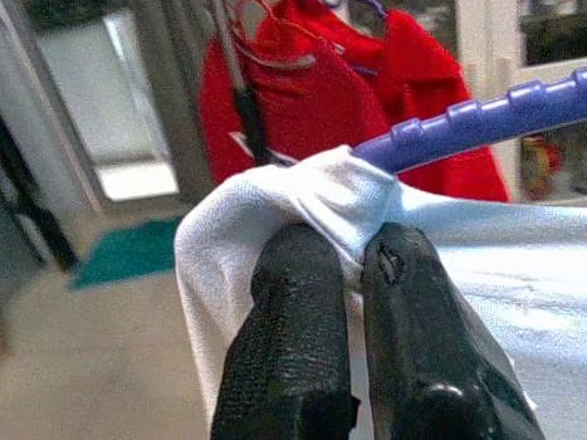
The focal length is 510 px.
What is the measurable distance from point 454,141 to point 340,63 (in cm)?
41.8

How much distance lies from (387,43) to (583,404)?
452mm

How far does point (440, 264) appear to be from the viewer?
0.252ft

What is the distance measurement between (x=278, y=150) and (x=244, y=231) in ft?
1.792

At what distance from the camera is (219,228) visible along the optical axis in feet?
0.313

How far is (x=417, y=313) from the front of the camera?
0.066m

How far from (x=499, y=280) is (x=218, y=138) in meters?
0.641

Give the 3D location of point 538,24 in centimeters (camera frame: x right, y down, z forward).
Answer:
(52.9, -42.2, 107.8)

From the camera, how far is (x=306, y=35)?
1.753ft

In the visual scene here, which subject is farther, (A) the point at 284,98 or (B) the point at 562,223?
(A) the point at 284,98

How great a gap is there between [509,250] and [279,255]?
0.158 ft

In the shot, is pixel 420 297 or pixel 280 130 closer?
pixel 420 297

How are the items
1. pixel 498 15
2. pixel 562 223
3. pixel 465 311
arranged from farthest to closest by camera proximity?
pixel 498 15 > pixel 562 223 > pixel 465 311

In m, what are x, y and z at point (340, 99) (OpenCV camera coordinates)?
(0.047, -0.122, 0.515)

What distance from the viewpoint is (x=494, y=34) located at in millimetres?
1066

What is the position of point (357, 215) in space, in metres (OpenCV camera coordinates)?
(0.011, -0.001, 0.089)

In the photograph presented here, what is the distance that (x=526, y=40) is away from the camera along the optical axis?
42.88 inches

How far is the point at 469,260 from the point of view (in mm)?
100

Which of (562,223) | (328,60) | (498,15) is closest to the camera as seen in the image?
(562,223)

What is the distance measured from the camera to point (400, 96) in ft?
1.660

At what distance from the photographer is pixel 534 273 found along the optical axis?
0.097m

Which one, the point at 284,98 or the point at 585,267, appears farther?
the point at 284,98
